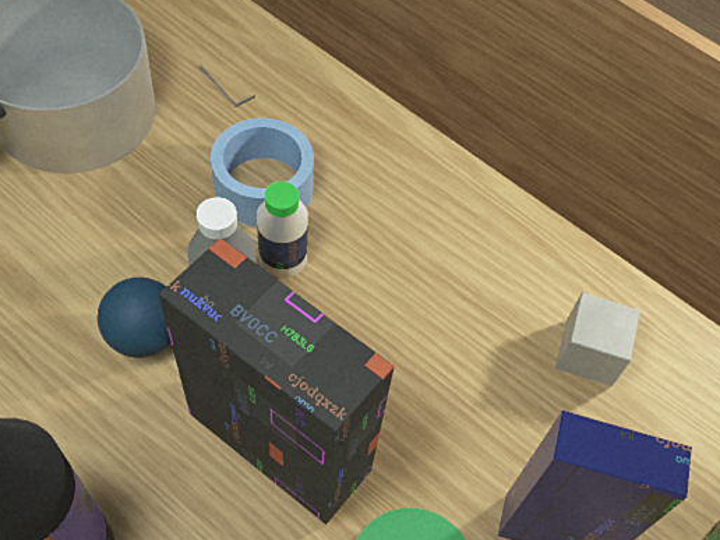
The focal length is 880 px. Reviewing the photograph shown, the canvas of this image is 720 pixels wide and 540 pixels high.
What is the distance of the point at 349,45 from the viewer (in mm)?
1308

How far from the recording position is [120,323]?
743 millimetres

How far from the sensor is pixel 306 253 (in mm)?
844

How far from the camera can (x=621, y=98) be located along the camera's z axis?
1016 mm

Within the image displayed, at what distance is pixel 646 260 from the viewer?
1.160m

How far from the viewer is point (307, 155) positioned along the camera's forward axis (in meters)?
0.870

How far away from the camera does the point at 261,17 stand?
1.035 meters

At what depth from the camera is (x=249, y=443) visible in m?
0.705

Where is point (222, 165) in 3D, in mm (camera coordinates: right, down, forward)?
(-132, -100, 856)

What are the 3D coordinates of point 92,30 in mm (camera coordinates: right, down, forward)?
(-282, -253, 952)

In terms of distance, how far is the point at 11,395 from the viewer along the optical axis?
76.9 cm

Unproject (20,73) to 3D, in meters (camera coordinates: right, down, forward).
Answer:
(-0.361, -0.209, 0.959)
